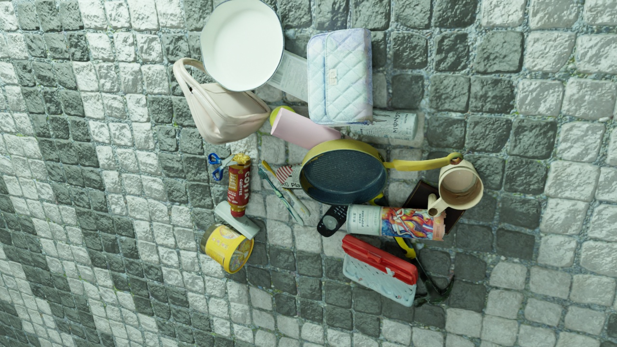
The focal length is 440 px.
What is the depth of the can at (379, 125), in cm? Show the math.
Opposite edges: (347, 126), (416, 132)
Actual size across the line of sight ~ 14.9 cm
Size in the image = sqrt((416 - 347)**2 + (132 - 126)**2) = 69 px
Depth = focal length * actual size / size in the image = 440 * 14.9 / 69 = 95.0 cm
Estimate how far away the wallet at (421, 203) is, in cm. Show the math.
Opposite edges: (410, 192), (457, 221)
Actual size across the line of sight ~ 12.6 cm
Size in the image = sqrt((457 - 410)**2 + (221 - 192)**2) = 55 px
Depth = focal length * actual size / size in the image = 440 * 12.6 / 55 = 100.8 cm
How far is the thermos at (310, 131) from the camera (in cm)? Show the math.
Opposite edges: (273, 110), (339, 139)
Actual size across the line of sight ~ 16.0 cm
Size in the image = sqrt((339 - 273)**2 + (139 - 110)**2) = 72 px
Depth = focal length * actual size / size in the image = 440 * 16.0 / 72 = 97.8 cm
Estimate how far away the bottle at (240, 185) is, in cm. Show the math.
Opposite edges: (240, 153), (237, 217)
Actual size across the line of sight ~ 17.1 cm
Size in the image = sqrt((240 - 237)**2 + (217 - 153)**2) = 64 px
Depth = focal length * actual size / size in the image = 440 * 17.1 / 64 = 117.6 cm
